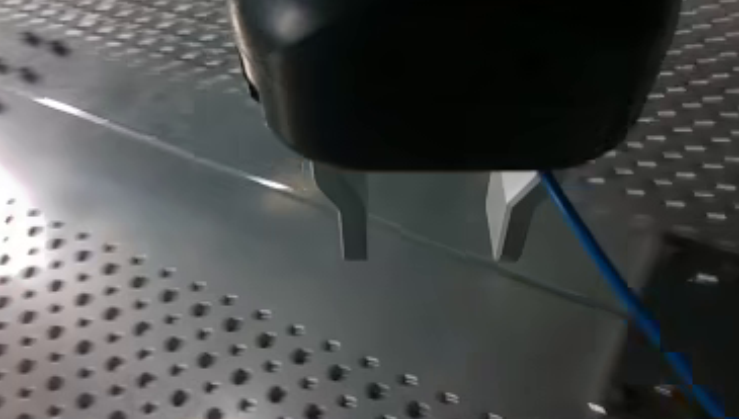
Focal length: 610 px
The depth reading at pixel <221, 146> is 14.7 in.
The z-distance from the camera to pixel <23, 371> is 11.9 in.
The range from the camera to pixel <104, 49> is 17.5 in.
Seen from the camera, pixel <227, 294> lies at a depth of 12.2 in.
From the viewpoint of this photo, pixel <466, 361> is 10.8 in away.
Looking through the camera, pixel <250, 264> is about 12.6 in away.
